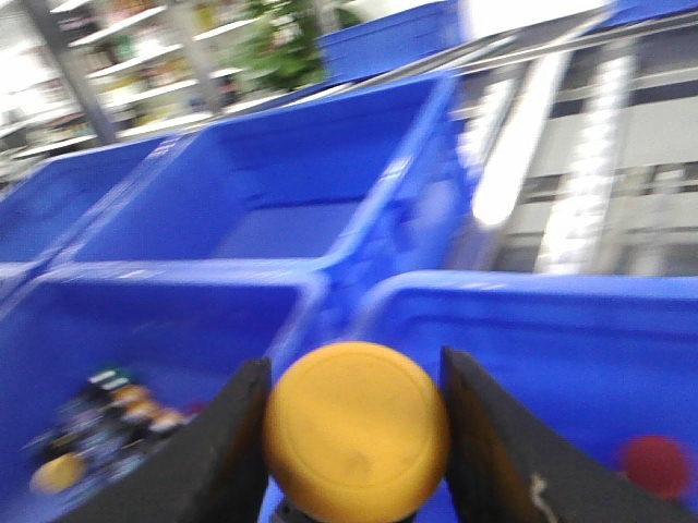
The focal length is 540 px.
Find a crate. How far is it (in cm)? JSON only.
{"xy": [372, 48], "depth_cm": 172.5}
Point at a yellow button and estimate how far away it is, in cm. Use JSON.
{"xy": [357, 440], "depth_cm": 10.1}
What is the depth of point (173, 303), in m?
0.533
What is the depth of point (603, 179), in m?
0.636
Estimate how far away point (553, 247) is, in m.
0.573
